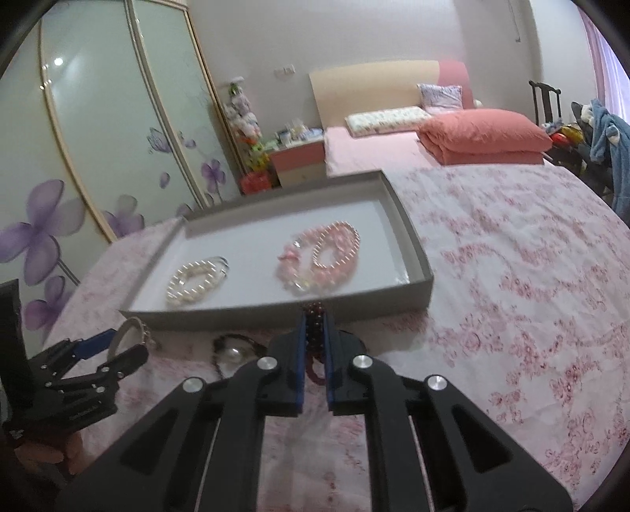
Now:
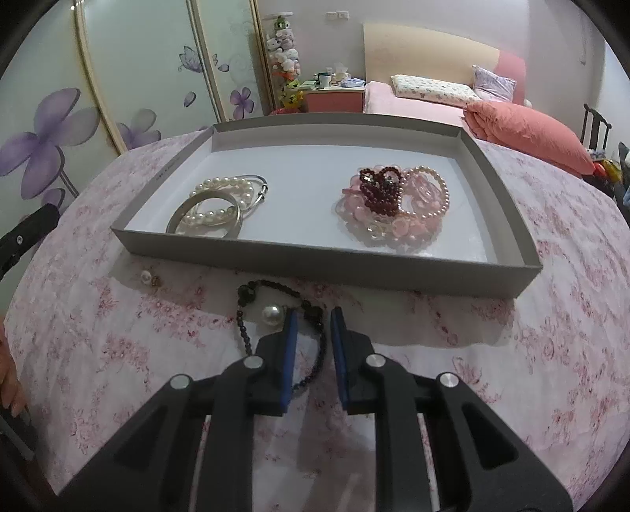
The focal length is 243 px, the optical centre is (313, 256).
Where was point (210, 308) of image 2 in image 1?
[197, 358]
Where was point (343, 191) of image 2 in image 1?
[279, 258]
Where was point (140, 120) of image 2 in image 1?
[122, 206]
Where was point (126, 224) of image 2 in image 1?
[130, 306]
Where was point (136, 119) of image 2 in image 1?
[119, 205]
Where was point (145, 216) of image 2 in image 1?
[143, 299]
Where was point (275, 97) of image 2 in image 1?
[244, 163]
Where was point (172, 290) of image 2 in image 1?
[169, 350]
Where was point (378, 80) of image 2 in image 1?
[334, 125]
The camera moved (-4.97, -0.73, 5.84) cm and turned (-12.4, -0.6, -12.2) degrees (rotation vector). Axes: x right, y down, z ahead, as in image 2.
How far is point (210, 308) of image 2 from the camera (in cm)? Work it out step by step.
Match in image 1: (197, 358)
Lens distortion: too large to triangulate
Depth by eye ≈ 14.1 cm
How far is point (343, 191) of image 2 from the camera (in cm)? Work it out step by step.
Match in image 1: (279, 258)
Lens distortion: small
With the camera's turn undone = (279, 258) rotated by (12.4, 0.6, 12.2) degrees = (287, 198)
Shift in x = 287 - 343 = -56 px
Pixels from centre = 287 - 313 = -26 px
Depth = (focal length * move right - pixels from centre * move ahead) / shift = (243 * (-4.97) - (-26) * 5.84) / (-56) = (-1207.71 - (-151.84)) / (-56) = -1055.87 / (-56) = 18.9 cm
